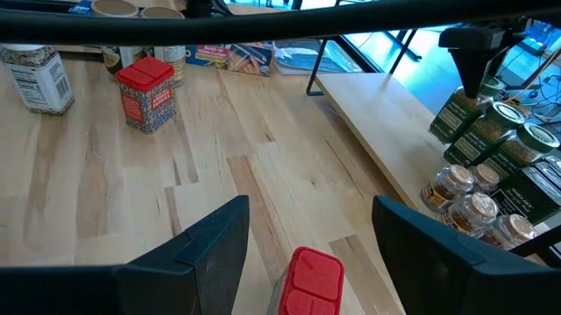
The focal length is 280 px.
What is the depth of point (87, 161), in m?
0.349
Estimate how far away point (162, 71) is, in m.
0.373
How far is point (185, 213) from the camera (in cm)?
33.5
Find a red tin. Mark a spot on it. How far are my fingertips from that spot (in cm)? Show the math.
Where the fingertips would meet: at (313, 207), depth ≈ 10.9 cm
Red tin: at (311, 280), depth ≈ 23.3 cm
Forward = object depth - fingertip depth = 23.3 - 10.9 = 12.4 cm
Right of the fingertips ≈ 1.0 cm
Down from the fingertips ≈ 8.1 cm
Total distance = √(forward² + right² + down²) = √(12.4² + 1.0² + 8.1²) = 14.8 cm
